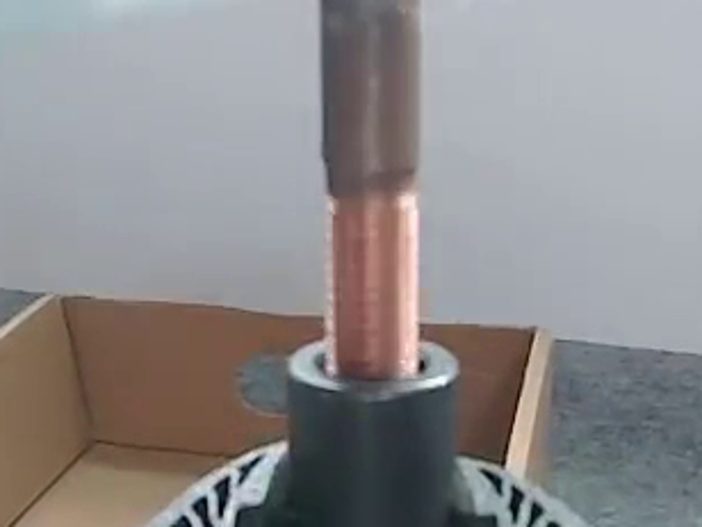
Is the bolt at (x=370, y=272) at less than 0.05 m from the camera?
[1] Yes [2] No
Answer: [2] No
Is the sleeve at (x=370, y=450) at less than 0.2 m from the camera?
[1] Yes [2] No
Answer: [1] Yes
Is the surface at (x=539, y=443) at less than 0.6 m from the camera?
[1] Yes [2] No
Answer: [1] Yes
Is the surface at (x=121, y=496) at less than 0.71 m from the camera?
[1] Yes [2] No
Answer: [1] Yes
